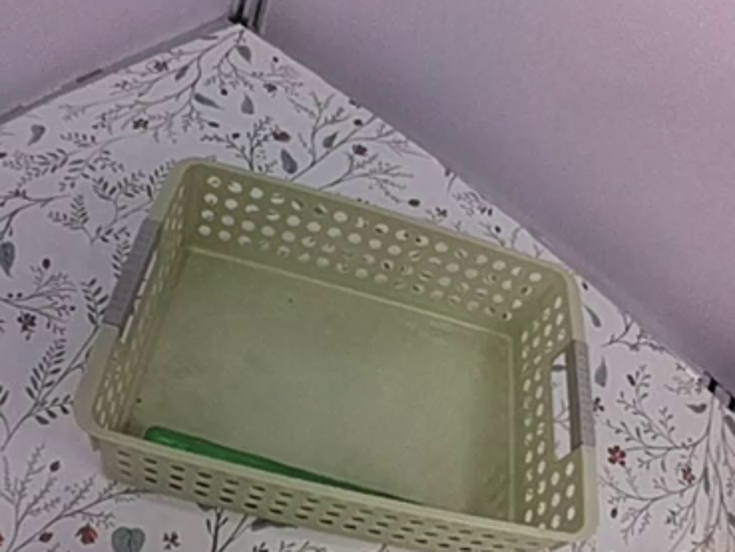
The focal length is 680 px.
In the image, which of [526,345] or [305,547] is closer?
[305,547]

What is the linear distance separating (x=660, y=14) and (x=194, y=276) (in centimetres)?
43.6

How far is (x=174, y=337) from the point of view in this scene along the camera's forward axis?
44.2cm

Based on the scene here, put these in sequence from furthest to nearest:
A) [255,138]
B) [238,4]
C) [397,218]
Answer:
[238,4] > [255,138] > [397,218]

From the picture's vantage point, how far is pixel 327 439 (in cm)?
43.1

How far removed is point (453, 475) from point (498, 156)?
0.356 m

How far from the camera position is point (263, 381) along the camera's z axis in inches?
17.42

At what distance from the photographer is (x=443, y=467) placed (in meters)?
0.443

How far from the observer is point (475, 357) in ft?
1.673

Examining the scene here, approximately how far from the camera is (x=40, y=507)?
0.346 m

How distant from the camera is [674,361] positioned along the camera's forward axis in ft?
1.935

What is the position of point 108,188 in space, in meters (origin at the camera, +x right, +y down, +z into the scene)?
(-0.203, -0.072, 0.508)

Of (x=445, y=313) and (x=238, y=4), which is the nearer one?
(x=445, y=313)

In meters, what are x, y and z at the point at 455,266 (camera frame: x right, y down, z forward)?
(0.063, -0.007, 0.487)

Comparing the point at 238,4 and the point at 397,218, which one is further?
the point at 238,4

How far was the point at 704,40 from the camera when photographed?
505mm

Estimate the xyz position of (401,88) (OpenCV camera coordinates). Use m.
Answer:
(0.036, -0.198, 0.700)

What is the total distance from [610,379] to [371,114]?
1.122 ft

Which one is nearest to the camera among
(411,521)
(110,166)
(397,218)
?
(411,521)

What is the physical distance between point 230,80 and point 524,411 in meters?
0.414

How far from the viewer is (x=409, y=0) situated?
643 mm

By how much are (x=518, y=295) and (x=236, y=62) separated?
373mm

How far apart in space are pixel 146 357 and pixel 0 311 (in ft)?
0.358
